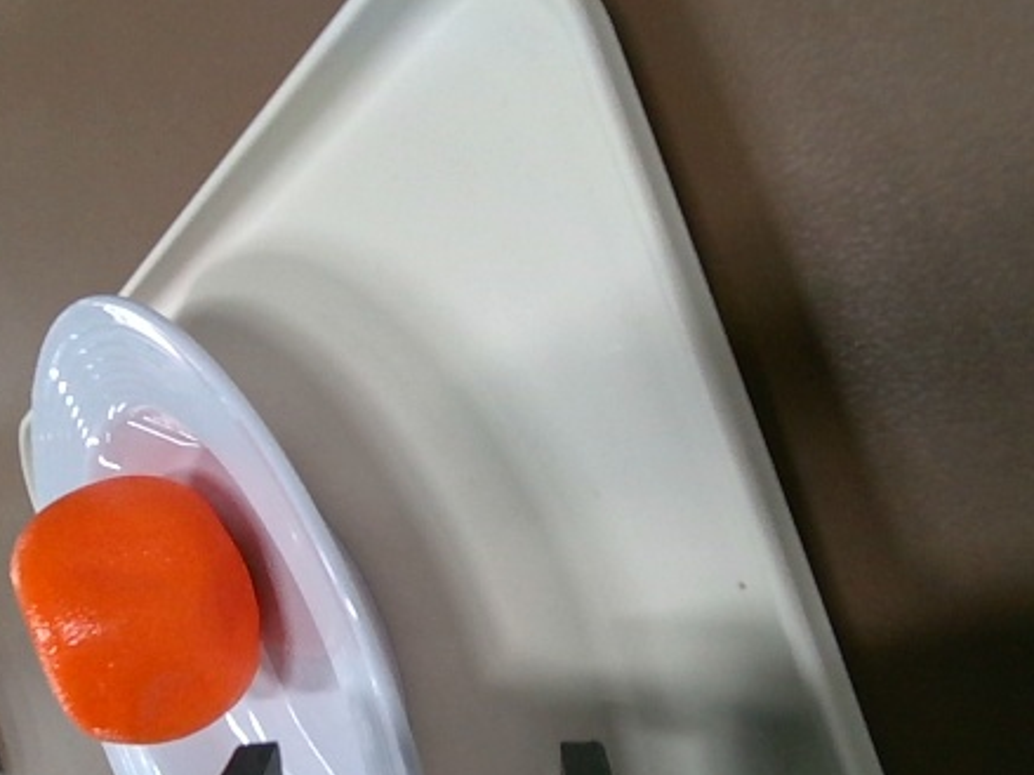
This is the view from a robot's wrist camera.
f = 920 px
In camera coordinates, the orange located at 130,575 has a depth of 8.6 inches.
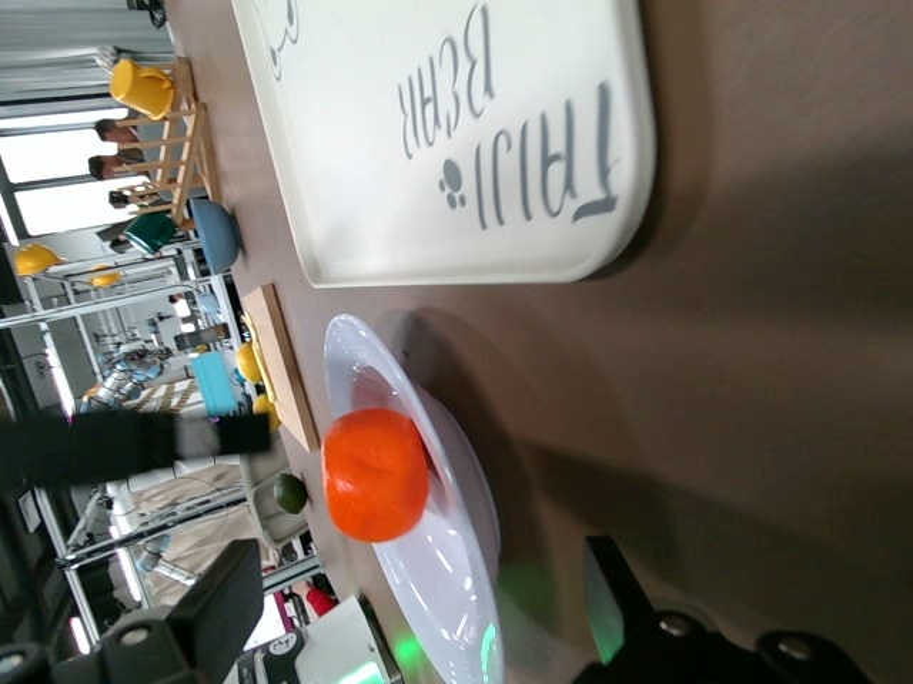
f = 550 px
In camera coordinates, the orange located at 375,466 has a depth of 10.7 inches.
